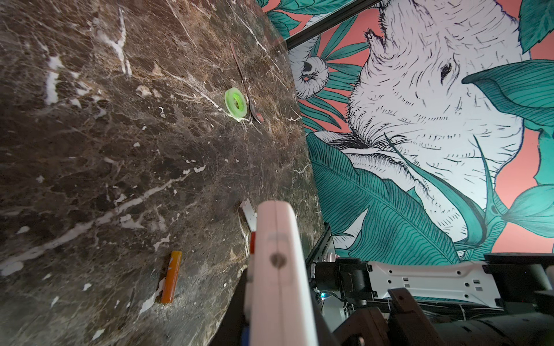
The extra depth of point (x=403, y=222) over point (x=330, y=264) is 192 mm.
Depth comparison of point (x=132, y=105) and point (x=391, y=127): the farther is point (x=391, y=127).
A straight line from point (x=403, y=324) to point (x=277, y=208) would be 132 mm long.
The distance between the camera and point (x=269, y=48) comes out to 593 mm.
Comparing point (x=277, y=208) and point (x=403, y=324), the more distant object is point (x=403, y=324).
The direct distance between point (x=269, y=48) and point (x=330, y=264) works out to 599 mm.
